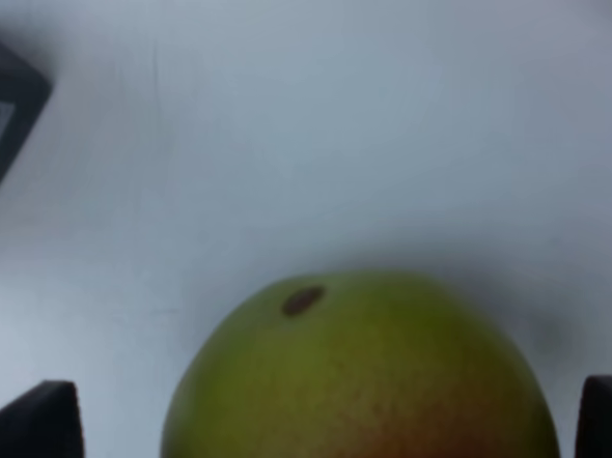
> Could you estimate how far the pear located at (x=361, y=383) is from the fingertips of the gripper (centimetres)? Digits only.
2.5
